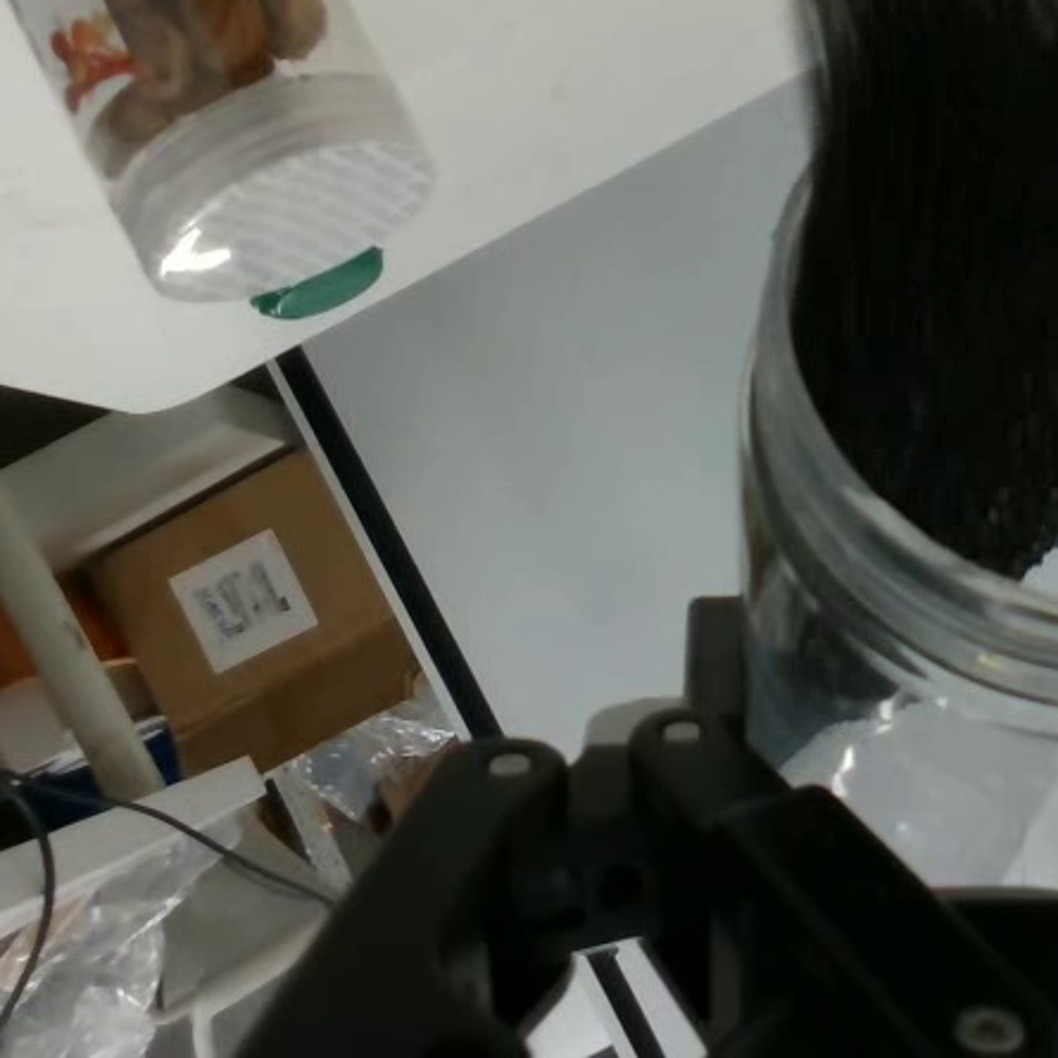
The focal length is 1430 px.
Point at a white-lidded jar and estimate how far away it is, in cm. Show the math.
Pixel: (243, 124)
Edges: (79, 133), (345, 0)
Size in the image = sqrt((345 - 79)^2 + (133 - 0)^2) = 297 px
True size ≈ 6.1 cm
Distance = focal length * true size / size in the image = 1430 * 6.1 / 297 = 29.4 cm
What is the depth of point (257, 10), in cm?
29.4
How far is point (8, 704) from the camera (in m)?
1.155
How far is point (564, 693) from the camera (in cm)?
93.2
